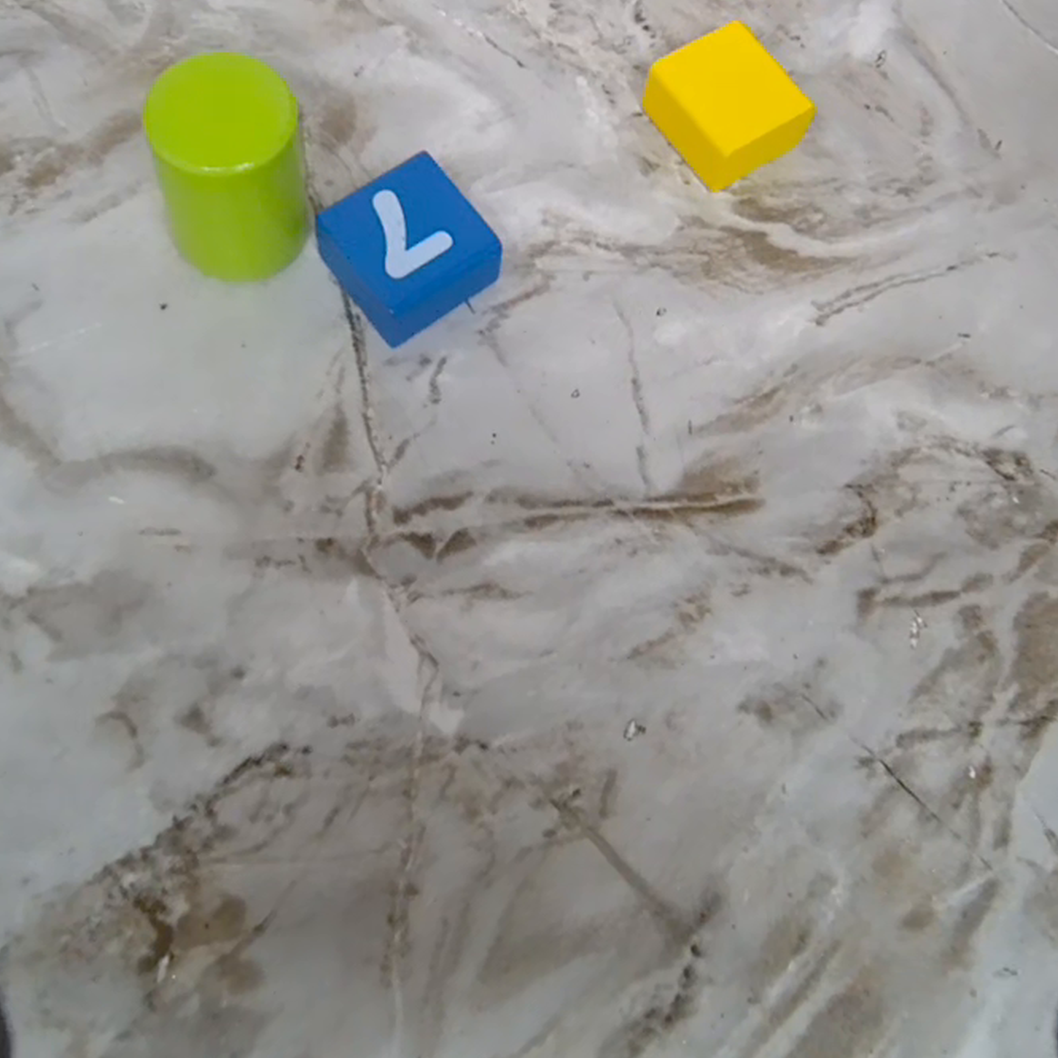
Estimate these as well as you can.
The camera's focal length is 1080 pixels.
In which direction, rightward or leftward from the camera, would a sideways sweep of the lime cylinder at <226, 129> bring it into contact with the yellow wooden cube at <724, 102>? rightward
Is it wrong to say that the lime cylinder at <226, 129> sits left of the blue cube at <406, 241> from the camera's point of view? no
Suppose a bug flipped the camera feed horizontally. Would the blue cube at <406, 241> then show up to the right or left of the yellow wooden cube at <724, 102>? right
